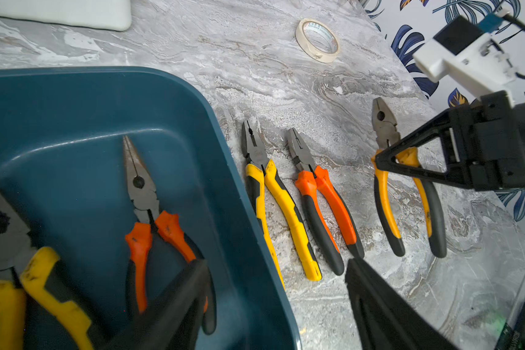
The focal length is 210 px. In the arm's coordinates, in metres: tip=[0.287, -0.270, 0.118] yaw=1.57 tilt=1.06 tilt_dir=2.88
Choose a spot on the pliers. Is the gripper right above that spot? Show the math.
Pliers: pixel (335, 201)
Spot straight below the gripper: (229, 278)
Error right in the picture: about 0.114 m
Error up in the picture: about 0.074 m
Picture right, in the arm's axes = (cos(yaw), sin(yaw)) = (cos(1.57), sin(1.57)) = (0.001, 1.000)
Picture up, in the arm's axes = (-sin(yaw), cos(yaw)) = (-1.000, 0.001)
Move = error right * picture right + error up * picture up = 0.114 * (0.001, 1.000) + 0.074 * (-1.000, 0.001) = (-0.074, 0.114) m
New position = tip + move = (0.287, -0.270) + (-0.074, 0.114) = (0.213, -0.156) m
Distance to move = sqrt((-0.074)^2 + 0.114^2) = 0.136 m
Lined up (within 0.02 m)? 0.136 >= 0.02, so no
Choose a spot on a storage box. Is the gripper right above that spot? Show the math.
Storage box: pixel (68, 87)
Spot straight below the gripper: (229, 278)
Error right in the picture: about -0.135 m
Error up in the picture: about 0.106 m
Picture right, in the arm's axes = (cos(yaw), sin(yaw)) = (cos(1.57), sin(1.57)) = (0.001, 1.000)
Picture up, in the arm's axes = (-sin(yaw), cos(yaw)) = (-1.000, 0.001)
Move = error right * picture right + error up * picture up = -0.135 * (0.001, 1.000) + 0.106 * (-1.000, 0.001) = (-0.106, -0.135) m
New position = tip + move = (0.287, -0.270) + (-0.106, -0.135) = (0.181, -0.405) m
Distance to move = sqrt((-0.106)^2 + (-0.135)^2) = 0.172 m
Lined up (within 0.02 m)? 0.172 >= 0.02, so no
